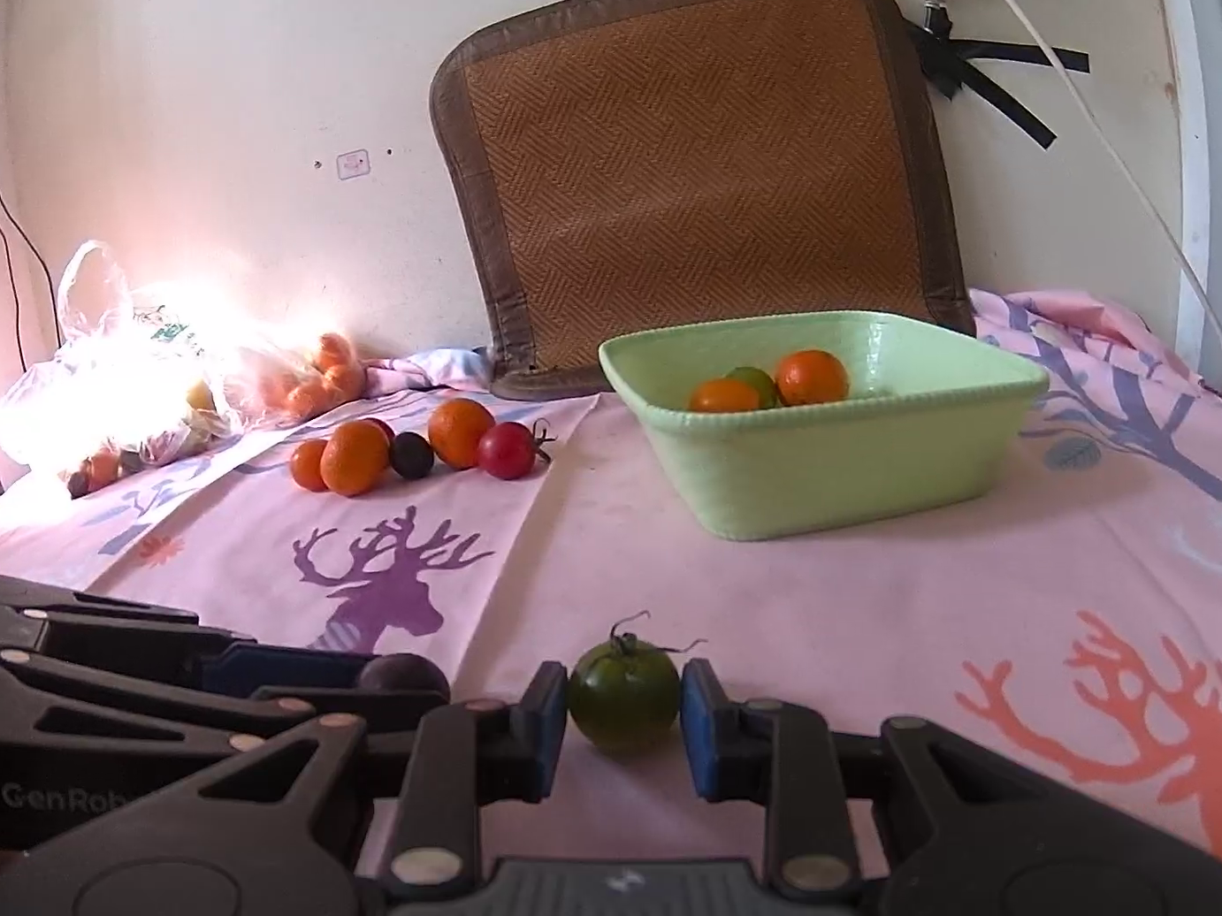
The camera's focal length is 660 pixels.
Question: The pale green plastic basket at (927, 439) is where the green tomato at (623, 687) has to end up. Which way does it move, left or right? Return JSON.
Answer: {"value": "right"}

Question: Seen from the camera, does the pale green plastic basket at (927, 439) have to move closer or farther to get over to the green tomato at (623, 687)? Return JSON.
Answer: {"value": "closer"}

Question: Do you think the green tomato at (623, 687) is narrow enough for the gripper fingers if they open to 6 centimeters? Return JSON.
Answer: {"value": true}

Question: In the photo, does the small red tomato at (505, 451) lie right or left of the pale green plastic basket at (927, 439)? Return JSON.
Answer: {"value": "left"}

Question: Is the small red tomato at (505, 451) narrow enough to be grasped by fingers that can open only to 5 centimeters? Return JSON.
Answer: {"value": true}

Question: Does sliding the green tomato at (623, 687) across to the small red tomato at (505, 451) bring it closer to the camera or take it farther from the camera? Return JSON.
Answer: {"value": "farther"}

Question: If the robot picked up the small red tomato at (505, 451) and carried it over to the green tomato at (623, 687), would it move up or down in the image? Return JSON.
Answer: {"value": "down"}

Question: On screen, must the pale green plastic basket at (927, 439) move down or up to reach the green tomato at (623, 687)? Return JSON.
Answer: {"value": "down"}

